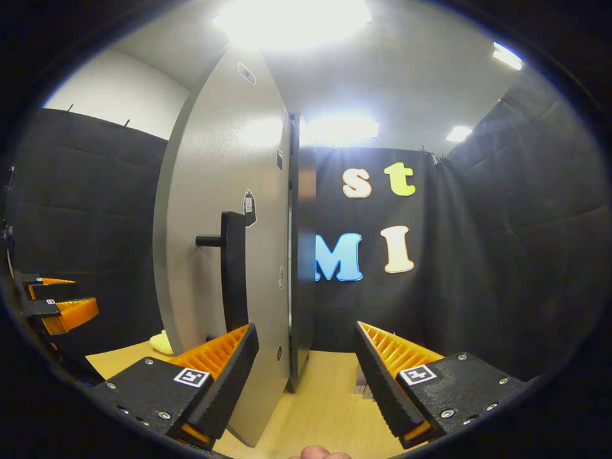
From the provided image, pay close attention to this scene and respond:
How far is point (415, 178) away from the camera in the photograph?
1117 millimetres

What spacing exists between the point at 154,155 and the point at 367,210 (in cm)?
123.1

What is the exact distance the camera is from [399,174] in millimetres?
1147

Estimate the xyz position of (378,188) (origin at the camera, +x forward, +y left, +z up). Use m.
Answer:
(1.137, -0.428, 0.278)

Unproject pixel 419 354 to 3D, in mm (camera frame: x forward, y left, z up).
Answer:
(79, -62, -77)

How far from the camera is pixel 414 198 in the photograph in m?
1.076

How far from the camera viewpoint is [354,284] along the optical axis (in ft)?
3.227

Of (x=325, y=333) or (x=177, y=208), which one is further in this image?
(x=325, y=333)

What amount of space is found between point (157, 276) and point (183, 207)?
2.32 inches

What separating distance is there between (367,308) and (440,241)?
1.810 ft

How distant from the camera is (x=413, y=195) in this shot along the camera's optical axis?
108.4 cm

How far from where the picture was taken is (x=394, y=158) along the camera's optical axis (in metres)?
1.196

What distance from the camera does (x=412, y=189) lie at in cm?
109.7

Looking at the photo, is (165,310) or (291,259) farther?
(291,259)

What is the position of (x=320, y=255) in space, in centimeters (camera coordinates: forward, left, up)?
(105.8, -7.5, -15.3)

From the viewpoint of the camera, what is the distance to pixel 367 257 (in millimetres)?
1016

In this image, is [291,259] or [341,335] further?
[341,335]

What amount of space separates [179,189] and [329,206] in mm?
1047

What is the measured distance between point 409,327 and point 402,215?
69.6cm

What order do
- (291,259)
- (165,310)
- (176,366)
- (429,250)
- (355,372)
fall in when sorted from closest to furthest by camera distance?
1. (176,366)
2. (165,310)
3. (291,259)
4. (355,372)
5. (429,250)

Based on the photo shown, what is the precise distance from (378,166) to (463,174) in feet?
1.801

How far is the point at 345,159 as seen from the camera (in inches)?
48.61

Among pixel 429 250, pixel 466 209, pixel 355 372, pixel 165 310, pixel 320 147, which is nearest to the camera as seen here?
pixel 165 310
